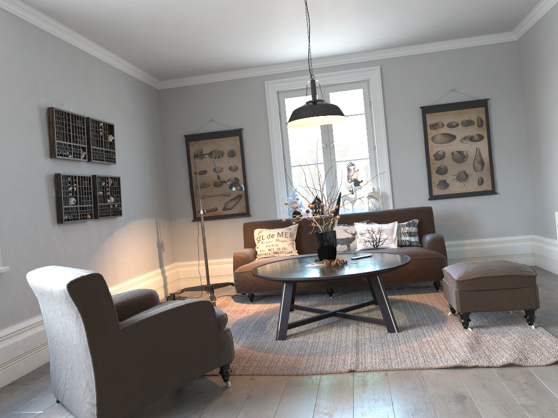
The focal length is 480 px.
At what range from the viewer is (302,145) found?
20.1 ft

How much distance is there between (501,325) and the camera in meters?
3.43

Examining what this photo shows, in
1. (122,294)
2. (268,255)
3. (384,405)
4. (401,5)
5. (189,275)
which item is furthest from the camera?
(189,275)

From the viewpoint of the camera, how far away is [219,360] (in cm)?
268

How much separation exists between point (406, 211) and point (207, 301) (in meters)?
3.26

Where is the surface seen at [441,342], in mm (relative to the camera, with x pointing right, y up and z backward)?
(1074, -901, -3192)

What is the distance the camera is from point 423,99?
230 inches

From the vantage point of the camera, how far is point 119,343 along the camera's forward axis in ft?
7.62

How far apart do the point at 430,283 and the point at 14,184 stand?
4059 mm

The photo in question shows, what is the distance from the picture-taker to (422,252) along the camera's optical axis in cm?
468

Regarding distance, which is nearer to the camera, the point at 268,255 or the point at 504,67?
the point at 268,255

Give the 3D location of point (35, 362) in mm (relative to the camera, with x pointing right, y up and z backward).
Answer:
(-1765, -1133, -3497)

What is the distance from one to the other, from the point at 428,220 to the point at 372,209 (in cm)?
75

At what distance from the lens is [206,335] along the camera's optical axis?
2630 mm

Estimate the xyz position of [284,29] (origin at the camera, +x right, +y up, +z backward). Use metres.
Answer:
(0.05, 1.76, -4.82)

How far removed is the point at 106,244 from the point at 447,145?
4.00 meters

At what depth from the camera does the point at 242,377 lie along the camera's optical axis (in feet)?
9.60

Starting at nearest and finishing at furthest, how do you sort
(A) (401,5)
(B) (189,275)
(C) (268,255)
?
(A) (401,5) → (C) (268,255) → (B) (189,275)

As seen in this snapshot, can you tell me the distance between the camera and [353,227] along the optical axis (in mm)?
5196

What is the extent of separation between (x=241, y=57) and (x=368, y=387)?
13.6 ft

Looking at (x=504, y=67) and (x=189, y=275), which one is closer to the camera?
(x=504, y=67)

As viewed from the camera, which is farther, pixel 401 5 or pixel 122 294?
pixel 401 5

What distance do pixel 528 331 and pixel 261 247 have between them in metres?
2.83
